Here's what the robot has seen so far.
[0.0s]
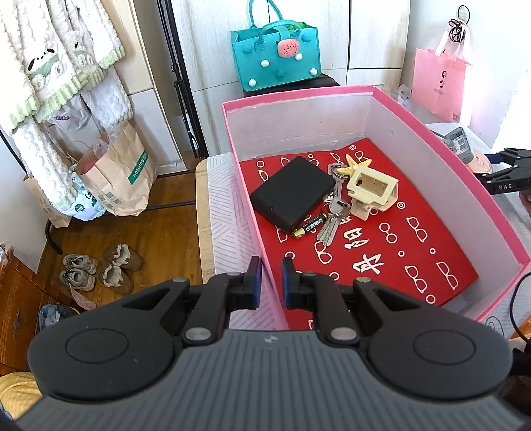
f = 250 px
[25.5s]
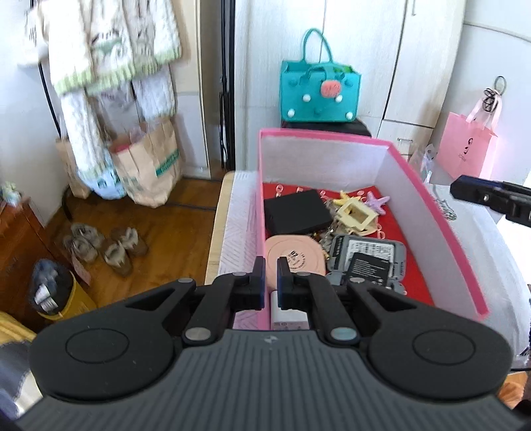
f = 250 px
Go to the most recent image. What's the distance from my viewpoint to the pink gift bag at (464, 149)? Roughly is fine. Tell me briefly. Close to 0.79 m.
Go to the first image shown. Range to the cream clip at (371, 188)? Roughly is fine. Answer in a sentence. Its depth is about 0.27 m.
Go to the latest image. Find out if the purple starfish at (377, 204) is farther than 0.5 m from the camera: No.
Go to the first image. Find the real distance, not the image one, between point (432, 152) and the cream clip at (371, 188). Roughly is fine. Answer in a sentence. The distance is about 0.09 m.
